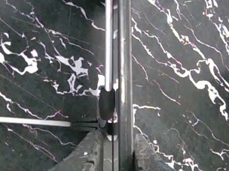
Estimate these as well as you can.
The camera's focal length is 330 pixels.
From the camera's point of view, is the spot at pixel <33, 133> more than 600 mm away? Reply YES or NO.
NO

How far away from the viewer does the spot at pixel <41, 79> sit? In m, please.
roughly 0.318 m

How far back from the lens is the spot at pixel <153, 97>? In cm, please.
roughly 40.4 cm

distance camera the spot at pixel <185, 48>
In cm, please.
roughly 46.5 cm

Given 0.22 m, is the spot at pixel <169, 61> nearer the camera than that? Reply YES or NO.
NO

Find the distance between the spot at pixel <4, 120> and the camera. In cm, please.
roughly 28.3 cm

